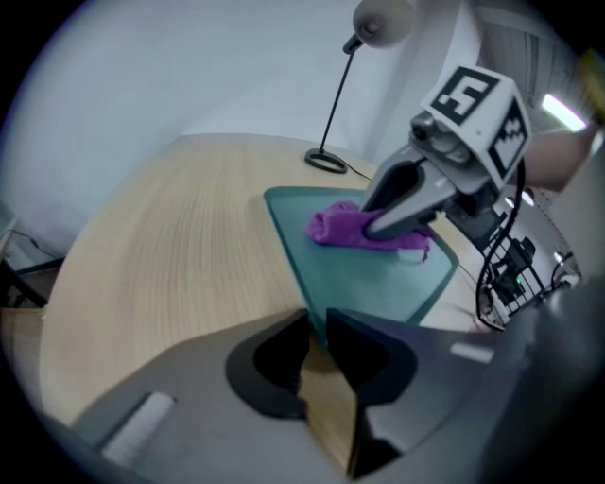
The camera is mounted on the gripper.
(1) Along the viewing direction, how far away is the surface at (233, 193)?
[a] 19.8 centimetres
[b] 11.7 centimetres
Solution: [a]
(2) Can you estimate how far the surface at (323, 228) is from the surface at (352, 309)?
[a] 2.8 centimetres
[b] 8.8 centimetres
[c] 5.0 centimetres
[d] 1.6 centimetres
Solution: [b]
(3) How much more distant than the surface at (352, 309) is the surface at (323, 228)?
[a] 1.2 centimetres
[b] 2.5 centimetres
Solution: [b]
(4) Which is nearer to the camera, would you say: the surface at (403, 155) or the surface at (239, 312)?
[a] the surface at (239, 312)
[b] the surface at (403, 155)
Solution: [a]
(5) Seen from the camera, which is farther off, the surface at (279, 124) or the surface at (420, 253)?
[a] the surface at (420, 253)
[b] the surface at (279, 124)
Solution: [b]
